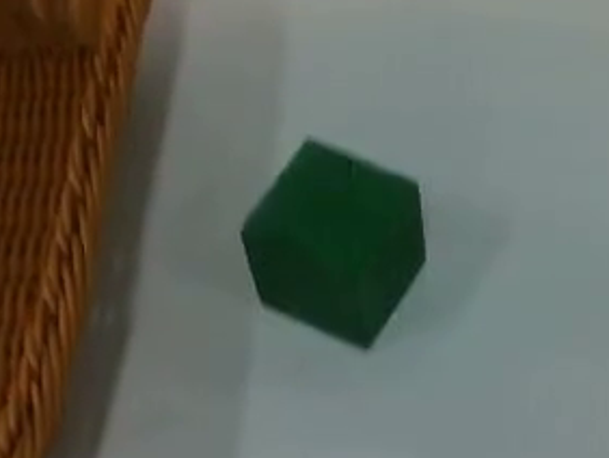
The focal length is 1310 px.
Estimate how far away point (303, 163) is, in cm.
49.3
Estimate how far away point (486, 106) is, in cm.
57.2
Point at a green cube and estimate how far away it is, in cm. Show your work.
Position in the image: (333, 234)
Edge pixels: (258, 207), (413, 275)
Span in pixels = sqrt((413 - 258)^2 + (275 - 207)^2) = 169 px
True span ≈ 6.6 cm
Distance = focal length * true span / span in pixels = 1310 * 6.6 / 169 = 51.2 cm
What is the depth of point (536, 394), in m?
0.490
